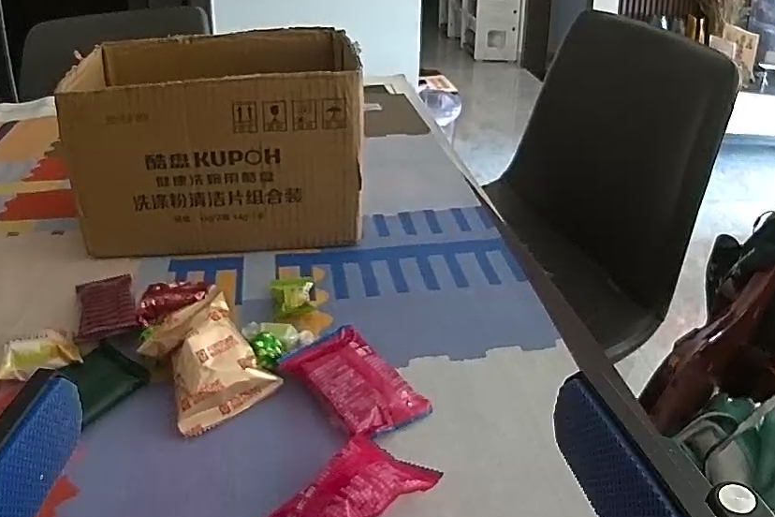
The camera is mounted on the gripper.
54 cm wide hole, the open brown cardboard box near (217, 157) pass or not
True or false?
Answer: True.
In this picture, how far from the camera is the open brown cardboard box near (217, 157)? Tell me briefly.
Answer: Maybe 42.8 cm.
